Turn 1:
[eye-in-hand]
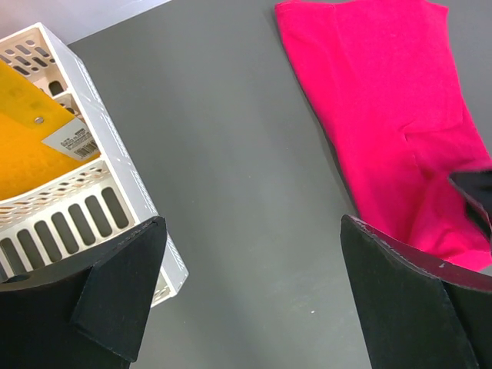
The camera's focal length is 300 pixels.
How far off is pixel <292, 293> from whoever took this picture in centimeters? 40 centimeters
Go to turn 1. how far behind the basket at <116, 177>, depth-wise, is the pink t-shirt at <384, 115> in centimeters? 10 centimeters
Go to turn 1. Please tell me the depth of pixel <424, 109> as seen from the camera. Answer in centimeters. 42 centimeters
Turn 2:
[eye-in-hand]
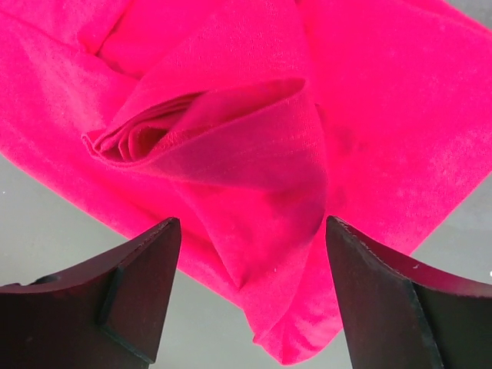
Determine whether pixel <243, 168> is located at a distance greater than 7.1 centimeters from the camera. yep
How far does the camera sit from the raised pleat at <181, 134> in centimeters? 13 centimeters
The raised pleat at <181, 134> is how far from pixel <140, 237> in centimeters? 5 centimeters
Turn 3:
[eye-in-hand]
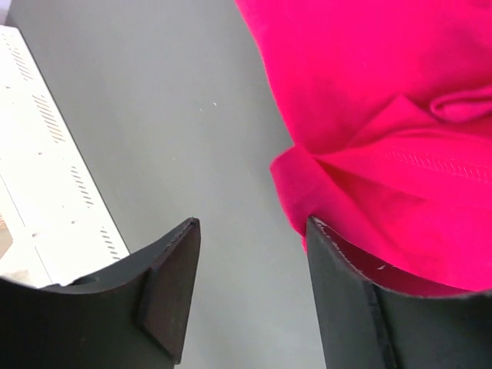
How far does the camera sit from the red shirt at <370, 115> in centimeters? 15 centimeters
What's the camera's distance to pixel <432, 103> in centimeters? 14 centimeters
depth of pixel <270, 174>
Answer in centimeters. 21 centimeters
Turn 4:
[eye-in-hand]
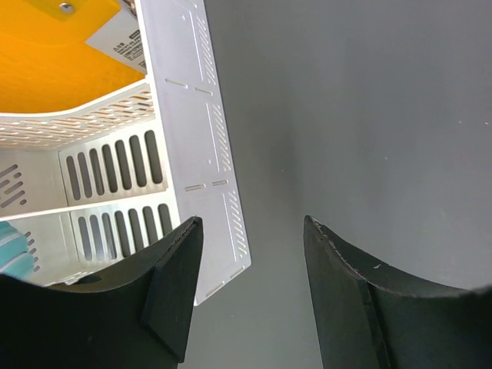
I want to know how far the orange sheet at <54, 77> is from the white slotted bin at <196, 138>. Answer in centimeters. 14 centimeters
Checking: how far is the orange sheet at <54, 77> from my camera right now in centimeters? 25 centimeters
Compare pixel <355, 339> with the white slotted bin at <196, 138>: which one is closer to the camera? pixel <355, 339>
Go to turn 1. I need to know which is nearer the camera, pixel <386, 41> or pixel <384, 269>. pixel <384, 269>
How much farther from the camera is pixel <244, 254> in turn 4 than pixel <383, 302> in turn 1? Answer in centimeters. 18 centimeters
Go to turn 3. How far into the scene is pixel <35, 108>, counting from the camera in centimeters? 33 centimeters
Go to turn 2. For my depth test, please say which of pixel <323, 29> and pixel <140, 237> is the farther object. pixel <323, 29>
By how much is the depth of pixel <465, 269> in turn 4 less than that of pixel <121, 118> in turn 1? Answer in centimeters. 19 centimeters
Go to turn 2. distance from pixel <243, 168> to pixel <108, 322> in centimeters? 8 centimeters
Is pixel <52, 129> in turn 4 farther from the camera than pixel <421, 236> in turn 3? yep
